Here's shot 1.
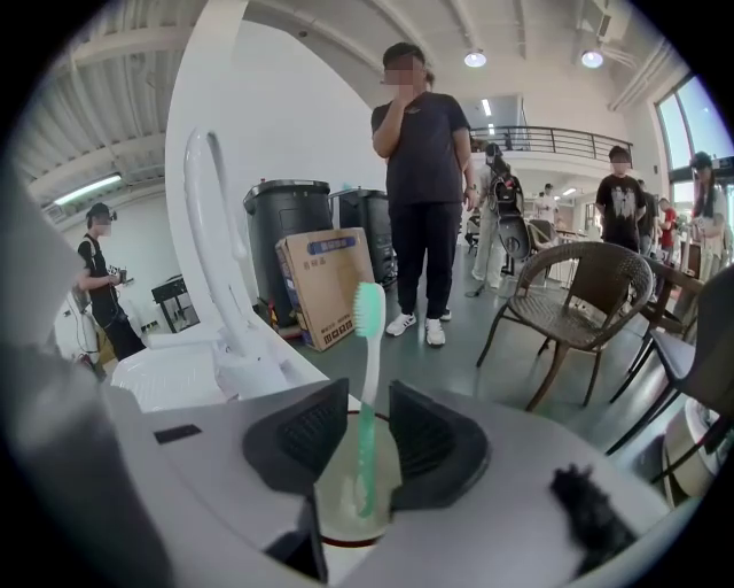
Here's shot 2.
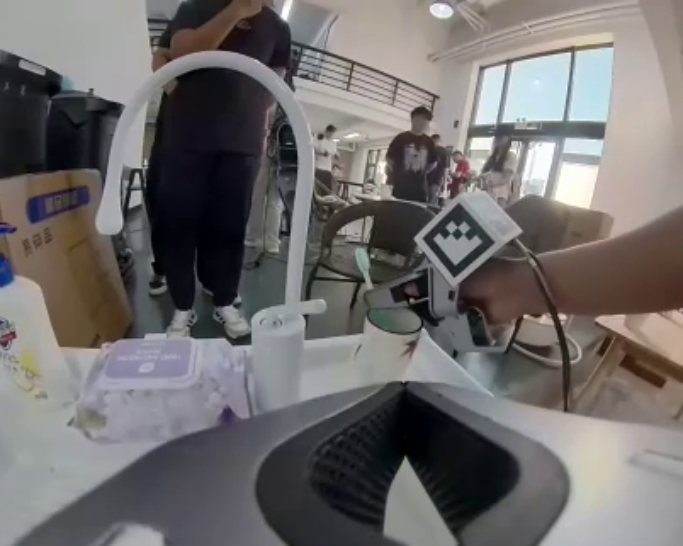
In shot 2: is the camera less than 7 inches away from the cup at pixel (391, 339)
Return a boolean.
false
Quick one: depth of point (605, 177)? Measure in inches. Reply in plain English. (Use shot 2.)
I'd estimate 94.7 inches.
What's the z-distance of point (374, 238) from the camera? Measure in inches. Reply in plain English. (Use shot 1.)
It's about 61.9 inches away.
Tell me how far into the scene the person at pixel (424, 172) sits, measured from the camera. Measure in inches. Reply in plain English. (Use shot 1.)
Estimated at 27.3 inches.
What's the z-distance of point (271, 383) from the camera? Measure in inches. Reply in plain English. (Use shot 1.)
6.1 inches, roughly.
